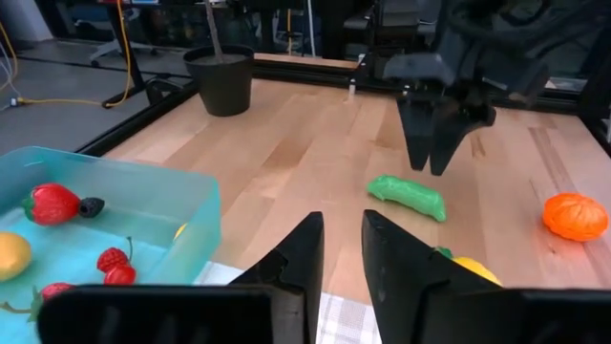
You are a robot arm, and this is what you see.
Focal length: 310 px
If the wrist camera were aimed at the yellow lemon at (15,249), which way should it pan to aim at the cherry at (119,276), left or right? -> right
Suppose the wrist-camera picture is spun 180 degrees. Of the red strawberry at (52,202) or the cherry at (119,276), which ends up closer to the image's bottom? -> the red strawberry
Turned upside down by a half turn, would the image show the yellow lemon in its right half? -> yes
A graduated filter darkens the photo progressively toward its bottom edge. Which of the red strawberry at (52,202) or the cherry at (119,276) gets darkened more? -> the cherry
